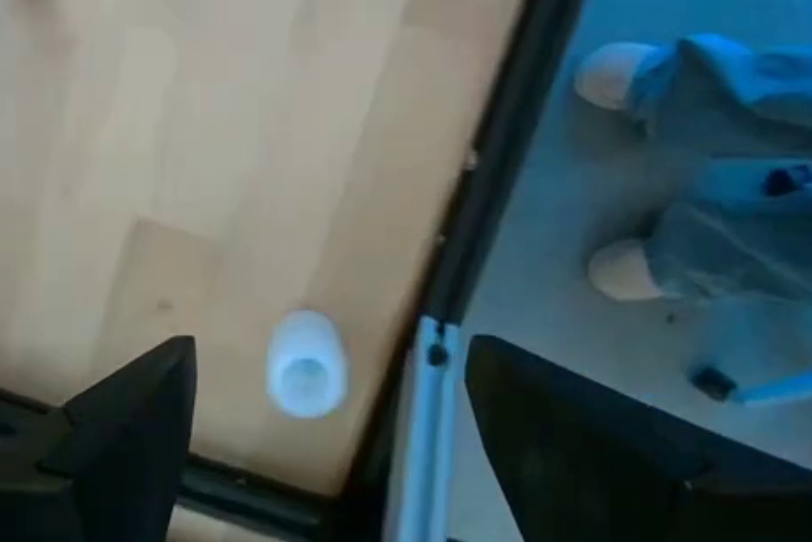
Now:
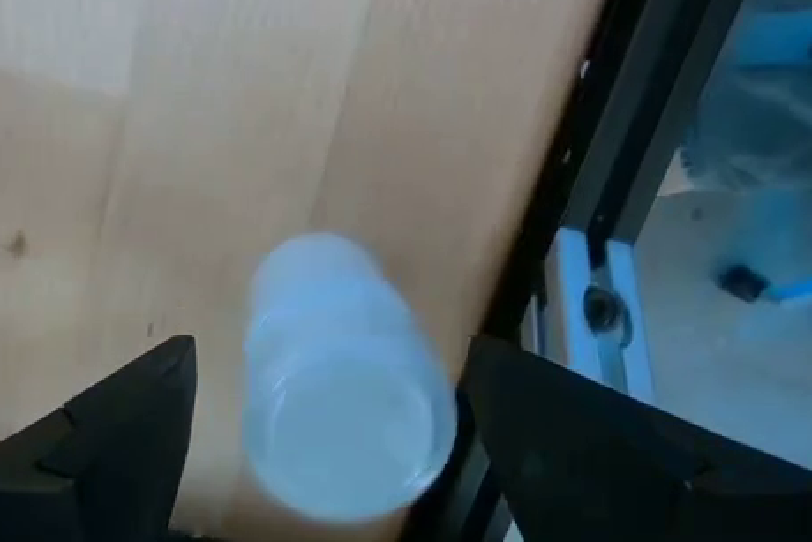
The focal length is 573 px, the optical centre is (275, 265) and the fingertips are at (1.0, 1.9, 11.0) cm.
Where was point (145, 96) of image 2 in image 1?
[232, 239]
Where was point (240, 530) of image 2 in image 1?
[257, 467]
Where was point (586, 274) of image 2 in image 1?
[433, 338]
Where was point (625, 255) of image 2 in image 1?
[454, 331]
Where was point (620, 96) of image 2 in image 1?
[452, 257]
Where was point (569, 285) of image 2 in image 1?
[422, 342]
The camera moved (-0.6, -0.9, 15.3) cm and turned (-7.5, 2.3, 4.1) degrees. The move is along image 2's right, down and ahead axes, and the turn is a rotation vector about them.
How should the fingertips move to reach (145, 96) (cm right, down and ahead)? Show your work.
Match in image 1: (232, 239)
Lens distortion: small
Corrected for the turn = (232, 239) rotated by (7.5, -2.3, -4.1) degrees = (203, 167)
Shift in y = 167 - 96 = 71 px
Pixels from centre = 167 - 265 = -98 px
Depth = (focal length · move down - pixels from centre · move ahead) / shift = (573 · (-0.9) - (-98) · 15.3) / 71 = (-515.7 - (-1499.4)) / 71 = 983.7 / 71 = 13.9 cm
Right of the camera = (x - centre x) · depth / focal length = (145 - 275) · 13.9 / 573 = -3.2 cm
Down from the camera = (y - centre y) · depth / focal length = (96 - 265) · 13.9 / 573 = -4.1 cm
Offset = (right, down, depth) - fingertips = (-3.2, -4.1, 13.9) - (1.0, 1.9, 11.0) = (-4.2, -6.0, 2.9) cm
Between the fingers? no
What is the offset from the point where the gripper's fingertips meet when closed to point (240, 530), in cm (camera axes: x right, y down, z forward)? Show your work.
Match in image 1: (257, 467)
Lens distortion: small
Corrected for the turn = (257, 467) rotated by (7.5, -2.3, -4.1) degrees = (246, 388)
Shift in y = 388 - 530 = -142 px
Pixels from centre = 388 - 265 = 123 px
Depth = (focal length · move down - pixels from centre · move ahead) / shift = (573 · (-0.9) - 123 · 15.3) / (-142) = (-515.7 - 1881.9) / (-142) = -2397.6 / (-142) = 16.9 cm
Right of the camera = (x - centre x) · depth / focal length = (240 - 275) · 16.9 / 573 = -1.0 cm
Down from the camera = (y - centre y) · depth / focal length = (530 - 265) · 16.9 / 573 = 7.8 cm
Offset = (right, down, depth) - fingertips = (-1.0, 7.8, 16.9) - (1.0, 1.9, 11.0) = (-2.0, 5.9, 5.9) cm
Between the fingers? no
